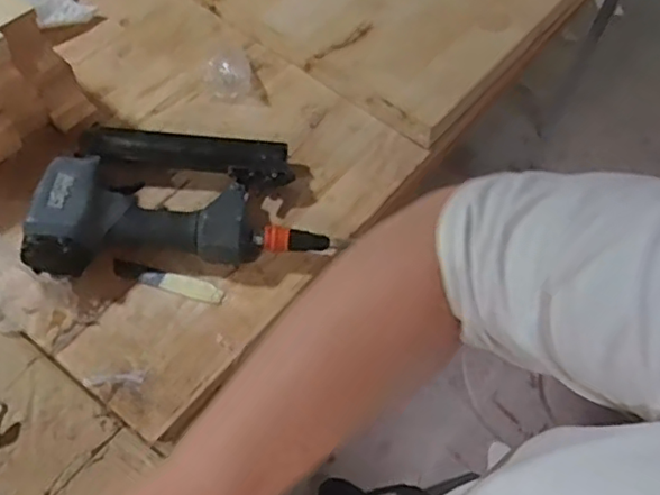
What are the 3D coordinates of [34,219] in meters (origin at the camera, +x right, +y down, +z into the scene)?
(-0.266, -0.025, 0.616)

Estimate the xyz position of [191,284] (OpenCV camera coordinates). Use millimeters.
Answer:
(-133, 36, 652)

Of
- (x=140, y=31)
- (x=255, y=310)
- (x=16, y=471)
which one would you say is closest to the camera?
(x=16, y=471)

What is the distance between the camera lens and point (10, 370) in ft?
1.964

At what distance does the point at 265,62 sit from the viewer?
2.675ft

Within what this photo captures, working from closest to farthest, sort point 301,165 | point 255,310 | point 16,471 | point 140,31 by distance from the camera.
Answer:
point 16,471 < point 255,310 < point 301,165 < point 140,31

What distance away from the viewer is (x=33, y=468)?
0.560 m

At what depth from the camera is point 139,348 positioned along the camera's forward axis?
618mm

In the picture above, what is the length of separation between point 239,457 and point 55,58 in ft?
1.721

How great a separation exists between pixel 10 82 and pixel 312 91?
1.052ft

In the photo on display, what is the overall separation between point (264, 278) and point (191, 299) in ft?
0.237

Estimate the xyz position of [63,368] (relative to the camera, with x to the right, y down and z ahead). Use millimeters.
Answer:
(-236, 108, 607)

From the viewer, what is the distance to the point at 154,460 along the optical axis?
1.871 ft

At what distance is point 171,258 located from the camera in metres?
0.663

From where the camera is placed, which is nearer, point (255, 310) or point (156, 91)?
point (255, 310)

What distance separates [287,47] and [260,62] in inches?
1.54

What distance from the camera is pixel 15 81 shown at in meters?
0.646

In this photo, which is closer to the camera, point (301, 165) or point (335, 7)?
point (301, 165)

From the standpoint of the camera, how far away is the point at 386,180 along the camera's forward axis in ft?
2.474

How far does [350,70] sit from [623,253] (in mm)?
571

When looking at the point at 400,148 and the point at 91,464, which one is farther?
the point at 400,148

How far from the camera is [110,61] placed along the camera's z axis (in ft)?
2.608

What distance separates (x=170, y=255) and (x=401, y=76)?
0.338m
